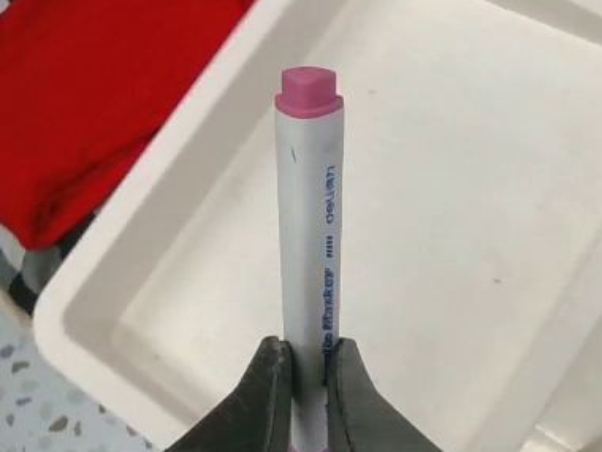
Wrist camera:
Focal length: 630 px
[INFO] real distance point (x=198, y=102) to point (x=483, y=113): 13.0 cm
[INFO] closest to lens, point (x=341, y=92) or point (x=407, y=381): point (x=407, y=381)
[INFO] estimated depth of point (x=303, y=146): 10.8 cm
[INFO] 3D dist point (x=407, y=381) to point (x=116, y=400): 12.0 cm
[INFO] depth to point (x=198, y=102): 28.6 cm
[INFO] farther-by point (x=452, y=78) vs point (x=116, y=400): 4.7 cm
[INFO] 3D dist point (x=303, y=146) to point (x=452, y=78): 21.1 cm
